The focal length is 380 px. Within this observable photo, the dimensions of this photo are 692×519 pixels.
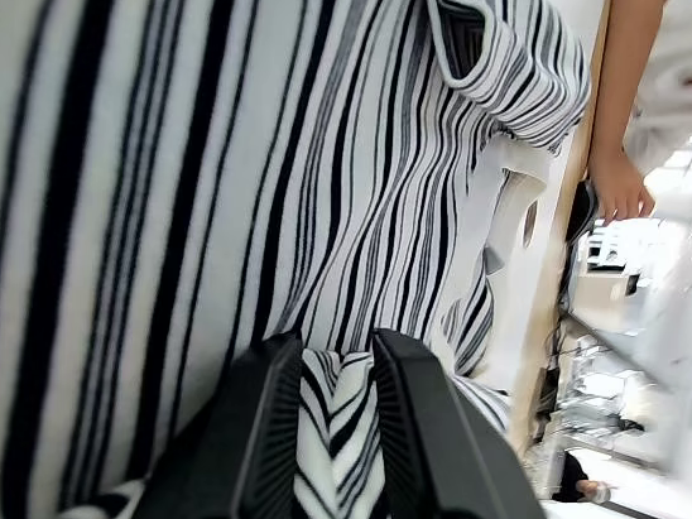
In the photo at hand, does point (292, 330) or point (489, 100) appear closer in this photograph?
point (292, 330)

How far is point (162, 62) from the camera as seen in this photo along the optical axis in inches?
2.79

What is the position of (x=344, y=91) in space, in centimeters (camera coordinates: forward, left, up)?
(10.3, 0.0, 4.3)

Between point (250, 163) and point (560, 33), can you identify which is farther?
point (560, 33)

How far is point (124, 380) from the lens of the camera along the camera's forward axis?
0.071m

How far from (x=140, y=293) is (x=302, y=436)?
0.048 metres

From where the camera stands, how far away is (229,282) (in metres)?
0.084

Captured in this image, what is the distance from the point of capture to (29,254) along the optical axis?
62 millimetres

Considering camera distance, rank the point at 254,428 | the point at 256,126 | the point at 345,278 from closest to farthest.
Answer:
the point at 254,428
the point at 256,126
the point at 345,278

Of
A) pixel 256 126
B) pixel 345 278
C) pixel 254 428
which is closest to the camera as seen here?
pixel 254 428

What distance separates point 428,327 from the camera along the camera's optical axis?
173 millimetres

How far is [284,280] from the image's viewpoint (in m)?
0.098

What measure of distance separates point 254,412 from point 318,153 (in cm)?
6.5

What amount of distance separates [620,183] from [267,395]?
30.84 inches

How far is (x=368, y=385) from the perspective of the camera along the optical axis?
0.352 feet

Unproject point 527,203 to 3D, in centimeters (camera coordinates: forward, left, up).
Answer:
(23.8, -11.1, 3.4)

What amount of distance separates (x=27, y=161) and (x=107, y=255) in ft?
0.059

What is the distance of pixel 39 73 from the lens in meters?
0.060

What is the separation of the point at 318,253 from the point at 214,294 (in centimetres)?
3.4

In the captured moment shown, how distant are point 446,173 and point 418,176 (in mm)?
22

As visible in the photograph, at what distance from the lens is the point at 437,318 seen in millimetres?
179

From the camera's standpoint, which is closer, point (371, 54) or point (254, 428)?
point (254, 428)

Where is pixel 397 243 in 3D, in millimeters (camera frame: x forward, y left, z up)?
(140, -19, 6)
